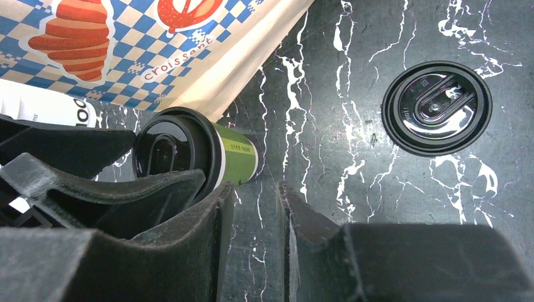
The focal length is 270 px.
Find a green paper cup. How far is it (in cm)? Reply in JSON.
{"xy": [182, 143], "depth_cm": 21.2}
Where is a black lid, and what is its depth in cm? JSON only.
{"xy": [436, 105], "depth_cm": 24.2}
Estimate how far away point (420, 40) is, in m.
0.264
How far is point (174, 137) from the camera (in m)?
0.216
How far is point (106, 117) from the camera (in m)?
0.426
